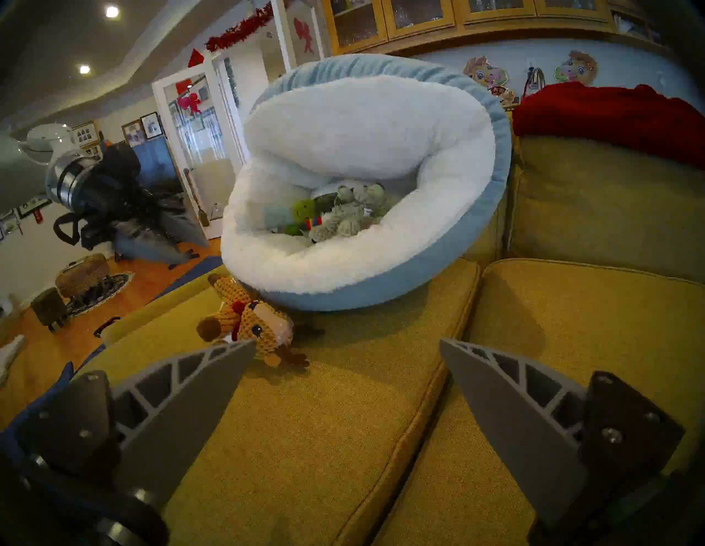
the surface at (502,517) distance from lens (metres) = 0.154
further back: the surface at (397,177) or the surface at (331,60) = surface at (397,177)
the surface at (533,155) depth (from camera) (metres) = 0.475
closest to lens, the surface at (487,511) or the surface at (212,138) = surface at (487,511)
Euclidean distance the surface at (533,155) to the surface at (331,60) (metres) = 0.422
the surface at (502,517) to the surface at (487,511) dist (metres) = 0.013
the surface at (147,97) z-depth (metres) = 3.342
d(the surface at (147,97), the surface at (212,138)) (metres) = 1.686
